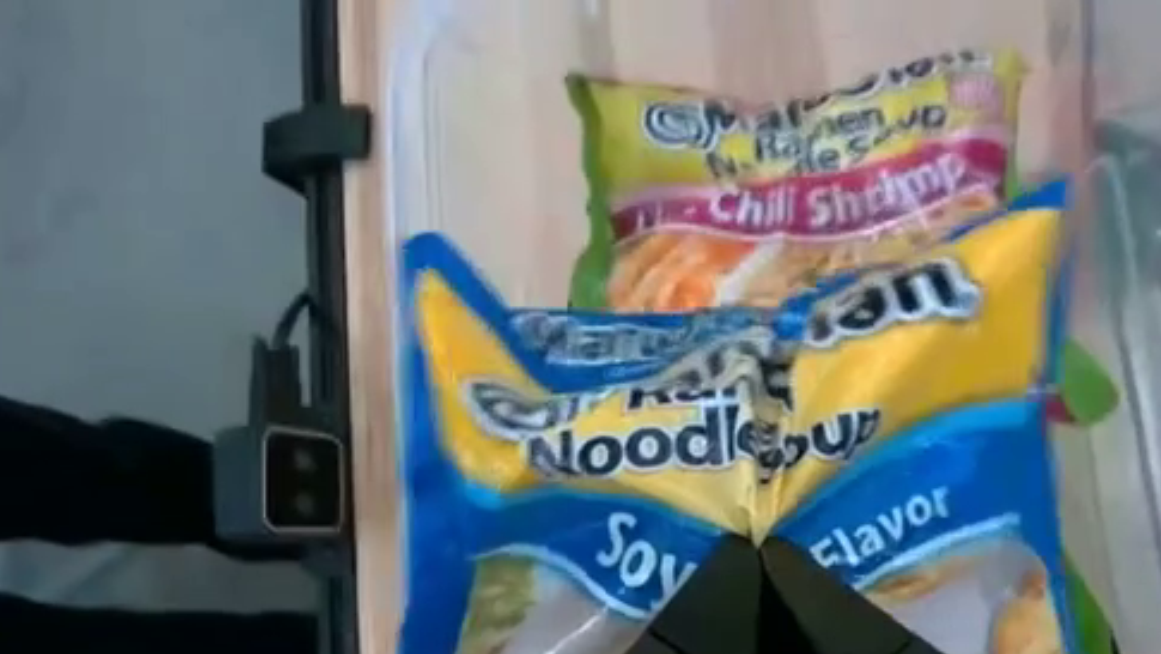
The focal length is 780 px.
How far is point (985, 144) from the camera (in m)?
0.199
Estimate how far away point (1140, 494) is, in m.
0.276
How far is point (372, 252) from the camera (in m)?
0.372
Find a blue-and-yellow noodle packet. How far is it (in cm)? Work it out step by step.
Position in the image: (822, 420)
Edge pixels: (405, 453), (1047, 453)
Apparent size = 1047 - 405 = 642 px
Actual size ≈ 10.0 cm
Distance = focal length * actual size / apparent size = 780 * 10.0 / 642 = 12.1 cm
